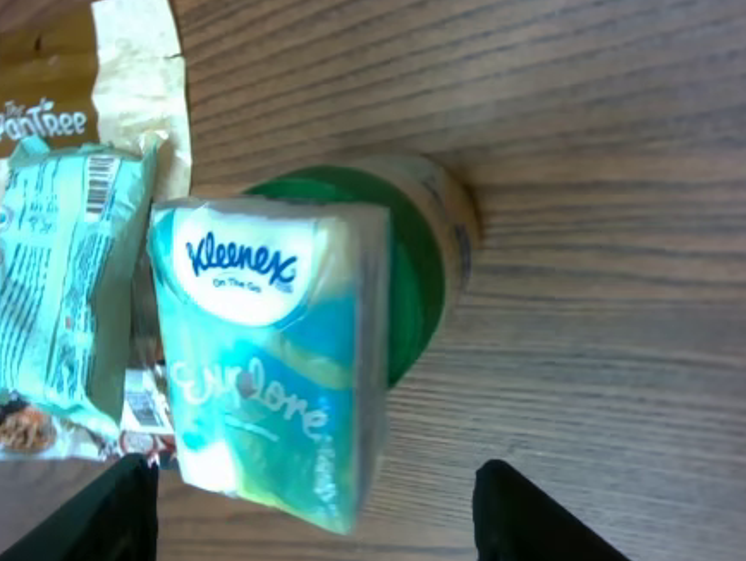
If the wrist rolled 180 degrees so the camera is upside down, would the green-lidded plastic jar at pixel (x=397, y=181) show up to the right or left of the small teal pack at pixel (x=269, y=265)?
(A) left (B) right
(A)
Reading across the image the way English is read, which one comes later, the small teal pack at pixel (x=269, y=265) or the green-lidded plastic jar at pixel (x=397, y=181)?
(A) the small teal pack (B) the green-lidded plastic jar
(B)
